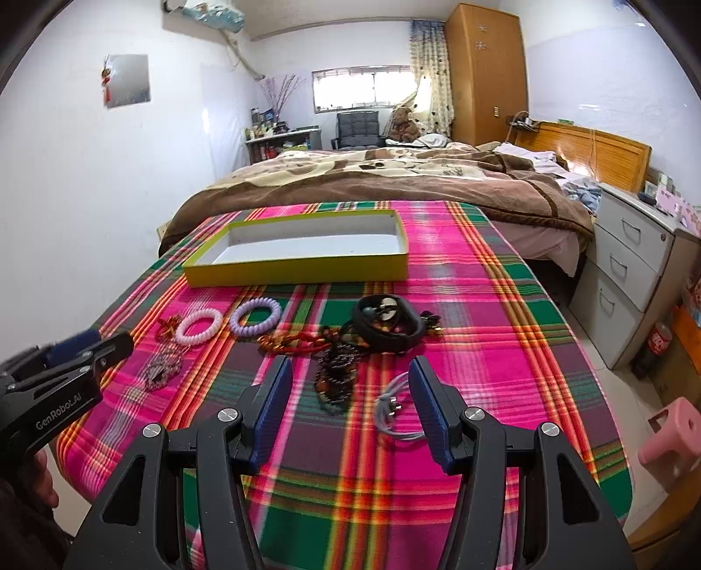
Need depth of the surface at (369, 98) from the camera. 2464 mm from the camera.
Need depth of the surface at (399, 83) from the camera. 2284 mm from the camera.
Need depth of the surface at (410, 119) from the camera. 2362 mm from the camera.
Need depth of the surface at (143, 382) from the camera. 189 mm from the camera.
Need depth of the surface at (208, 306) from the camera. 280 mm from the camera.
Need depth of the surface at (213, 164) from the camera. 1939 mm from the camera.
